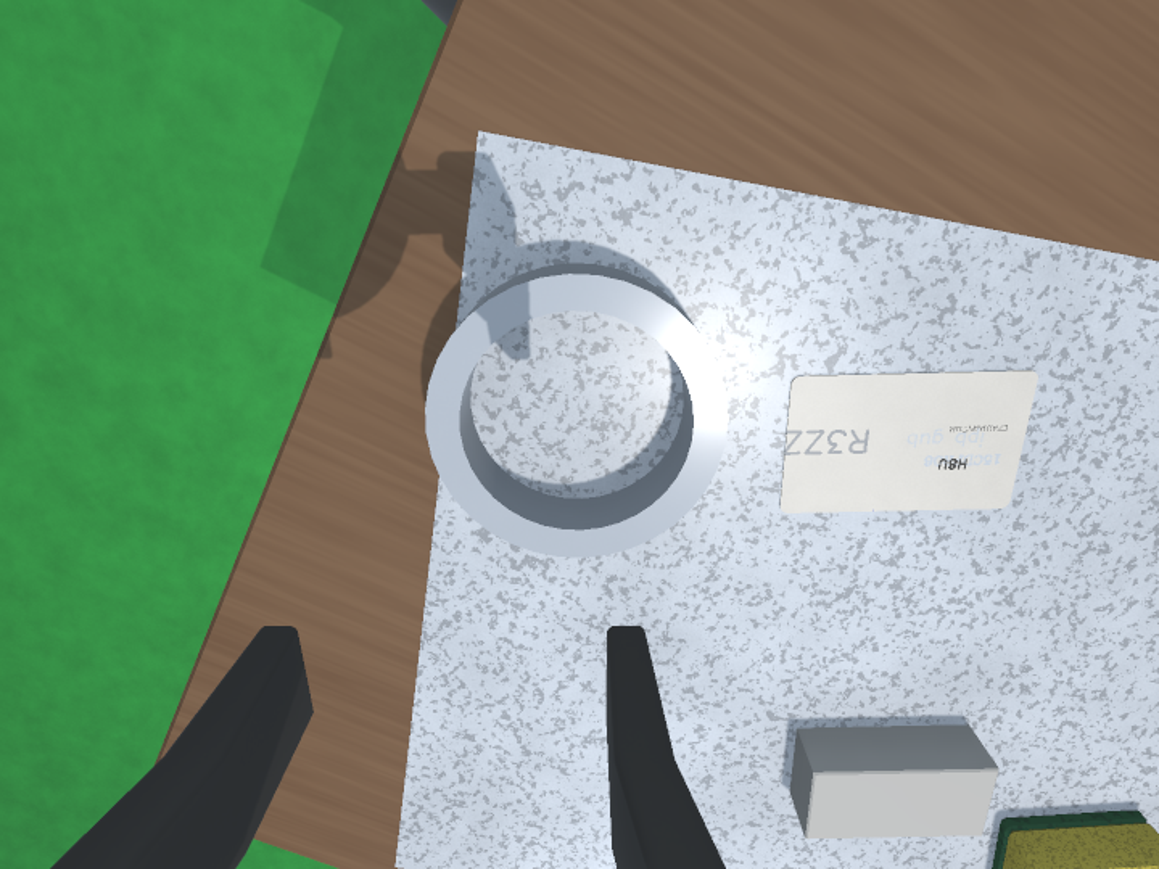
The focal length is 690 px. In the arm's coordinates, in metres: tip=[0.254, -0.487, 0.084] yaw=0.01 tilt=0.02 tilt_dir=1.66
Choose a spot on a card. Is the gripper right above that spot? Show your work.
Card: at (905, 441)
Where the gripper would land: (516, 427)
Offset right in the image: about 0.141 m
Offset up in the image: about -0.004 m
Image right, in the arm's axes = (cos(yaw), sin(yaw)) = (cos(0.01), sin(0.01)) = (1.000, 0.010)
Image up, in the arm's axes = (-sin(yaw), cos(yaw)) = (-0.010, 1.000)
Move = offset right * image right + offset up * image up = 0.141 * (1.000, 0.010) + (-0.004) * (-0.010, 1.000) = (0.141, -0.003) m
New position = tip + move = (0.254, -0.487) + (0.141, -0.003) = (0.395, -0.490) m
Length of the move = sqrt(0.141^2 + (-0.003)^2) = 0.141 m
Lined up (within 0.02 m)? 0.141 >= 0.02, so no
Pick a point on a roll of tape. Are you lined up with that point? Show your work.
Roll of tape: at (570, 515)
Where the gripper would land: (516, 427)
Offset right in the image: about 0.020 m
Offset up in the image: about -0.028 m
Image right, in the arm's axes = (cos(yaw), sin(yaw)) = (cos(0.01), sin(0.01)) = (1.000, 0.010)
Image up, in the arm's axes = (-sin(yaw), cos(yaw)) = (-0.010, 1.000)
Move = offset right * image right + offset up * image up = 0.020 * (1.000, 0.010) + (-0.028) * (-0.010, 1.000) = (0.020, -0.028) m
New position = tip + move = (0.254, -0.487) + (0.020, -0.028) = (0.274, -0.515) m
Length of the move = sqrt(0.020^2 + (-0.028)^2) = 0.034 m
Lined up (within 0.02 m)? 0.034 >= 0.02, so no
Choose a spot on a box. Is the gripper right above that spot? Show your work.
Box: at (890, 781)
Where the gripper would land: (516, 427)
Offset right in the image: about 0.149 m
Offset up in the image: about -0.143 m
Image right, in the arm's axes = (cos(yaw), sin(yaw)) = (cos(0.01), sin(0.01)) = (1.000, 0.010)
Image up, in the arm's axes = (-sin(yaw), cos(yaw)) = (-0.010, 1.000)
Move = offset right * image right + offset up * image up = 0.149 * (1.000, 0.010) + (-0.143) * (-0.010, 1.000) = (0.150, -0.142) m
New position = tip + move = (0.254, -0.487) + (0.150, -0.142) = (0.404, -0.629) m
Length of the move = sqrt(0.150^2 + (-0.142)^2) = 0.207 m
Lined up (within 0.02 m)? 0.207 >= 0.02, so no
